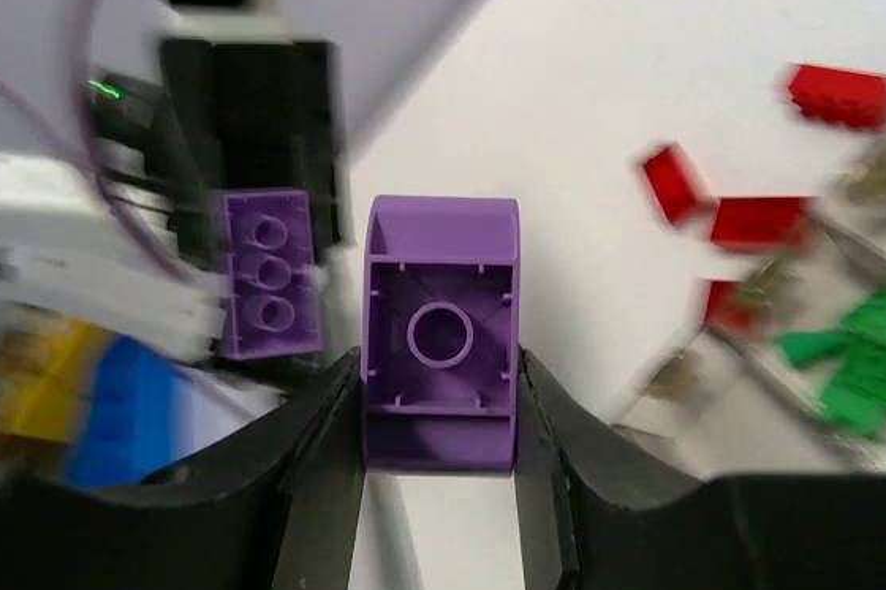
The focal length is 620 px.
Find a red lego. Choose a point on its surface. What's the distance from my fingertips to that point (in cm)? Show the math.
Where the fingertips would meet: at (444, 361), depth ≈ 14.9 cm
Red lego: at (837, 97), depth ≈ 36.6 cm
Ahead = object depth − fingertip depth = 36.6 − 14.9 = 21.7 cm
Right of the fingertips ≈ 22.5 cm
Down from the fingertips ≈ -13.3 cm
Total distance = √(ahead² + right² + down²) = √(21.7² + 22.5² + (-13.3)²) = 34.0 cm
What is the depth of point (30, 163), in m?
0.423
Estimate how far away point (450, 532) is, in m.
0.491
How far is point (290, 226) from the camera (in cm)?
23.7
